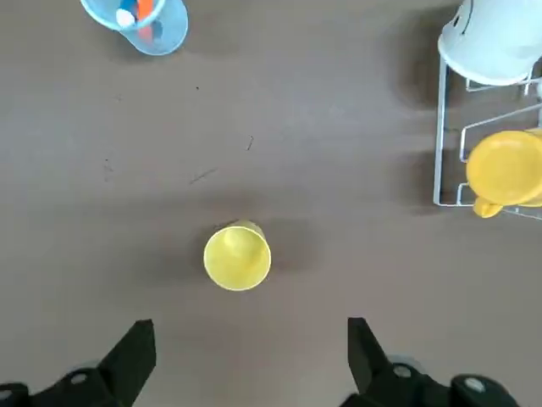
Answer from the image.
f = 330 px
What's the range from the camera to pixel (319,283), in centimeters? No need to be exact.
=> 46 cm
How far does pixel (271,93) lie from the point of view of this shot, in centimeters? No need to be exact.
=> 42 cm
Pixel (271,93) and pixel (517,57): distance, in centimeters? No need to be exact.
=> 25 cm
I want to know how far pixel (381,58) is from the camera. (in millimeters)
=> 407 mm
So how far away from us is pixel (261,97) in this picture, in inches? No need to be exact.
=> 16 in
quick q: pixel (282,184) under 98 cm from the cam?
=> yes
